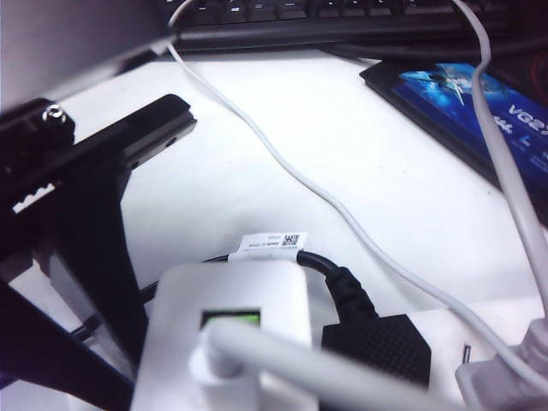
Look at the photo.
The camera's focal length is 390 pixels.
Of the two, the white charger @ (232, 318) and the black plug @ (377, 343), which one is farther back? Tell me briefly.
The black plug.
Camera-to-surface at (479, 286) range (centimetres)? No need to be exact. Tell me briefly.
I'd say 19 cm.
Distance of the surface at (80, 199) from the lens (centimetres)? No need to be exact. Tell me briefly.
Looks like 12 cm.
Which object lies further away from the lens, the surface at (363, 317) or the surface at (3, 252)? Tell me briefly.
The surface at (363, 317), by depth.
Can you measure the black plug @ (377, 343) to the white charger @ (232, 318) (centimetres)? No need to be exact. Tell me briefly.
Close to 7 cm.
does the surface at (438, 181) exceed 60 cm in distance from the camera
nope
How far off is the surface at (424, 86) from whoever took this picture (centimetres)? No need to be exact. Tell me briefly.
The depth is 29 cm.
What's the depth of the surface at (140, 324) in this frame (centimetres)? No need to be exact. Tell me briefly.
13 cm, roughly.
